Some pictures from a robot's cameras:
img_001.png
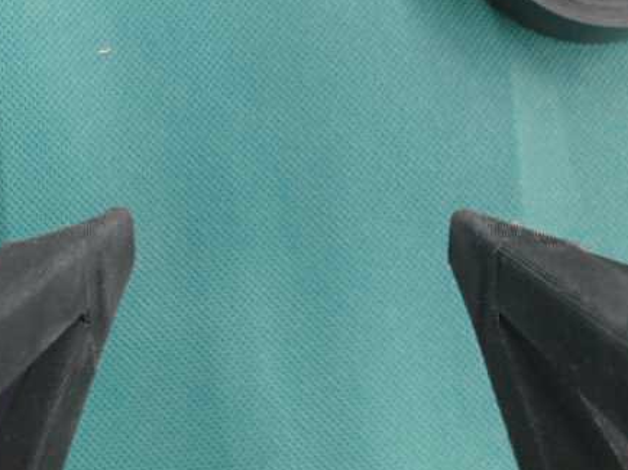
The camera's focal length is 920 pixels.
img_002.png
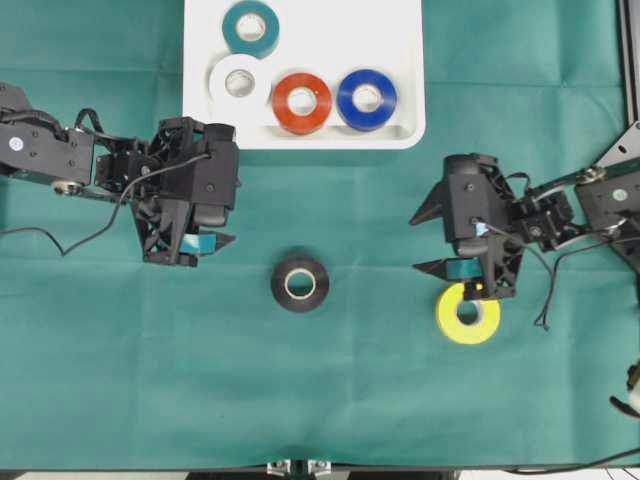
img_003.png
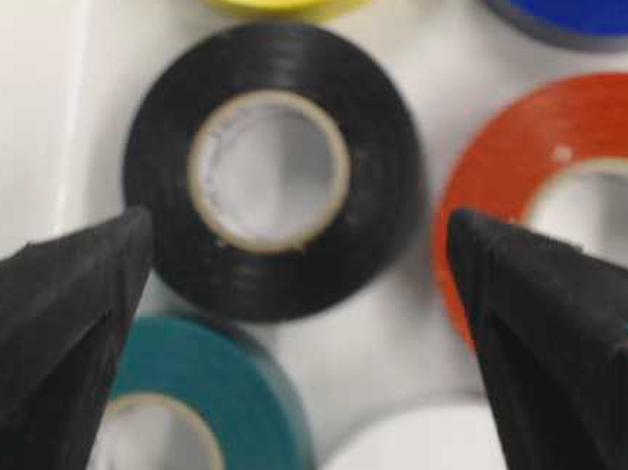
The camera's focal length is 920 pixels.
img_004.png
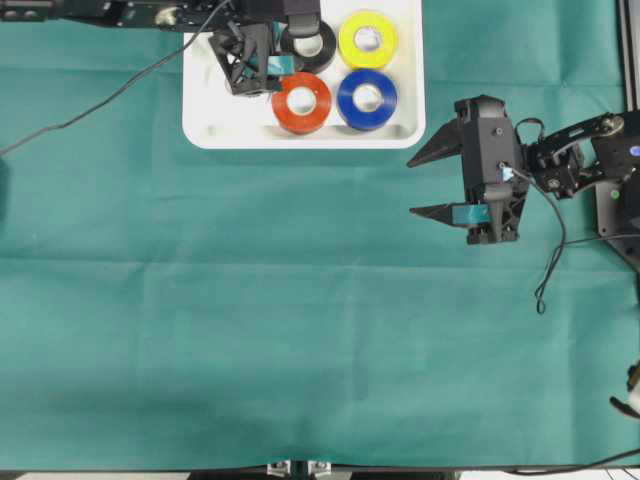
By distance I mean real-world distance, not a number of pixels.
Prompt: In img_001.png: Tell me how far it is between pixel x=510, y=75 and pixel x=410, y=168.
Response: Roughly 3.3 centimetres

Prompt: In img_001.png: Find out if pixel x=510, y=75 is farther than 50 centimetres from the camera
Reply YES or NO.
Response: NO

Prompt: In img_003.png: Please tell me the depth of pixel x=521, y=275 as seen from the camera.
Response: Roughly 12.4 centimetres

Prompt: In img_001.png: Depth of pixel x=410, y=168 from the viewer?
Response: Roughly 21.9 centimetres

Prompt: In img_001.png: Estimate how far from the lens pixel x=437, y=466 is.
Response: Roughly 21.8 centimetres

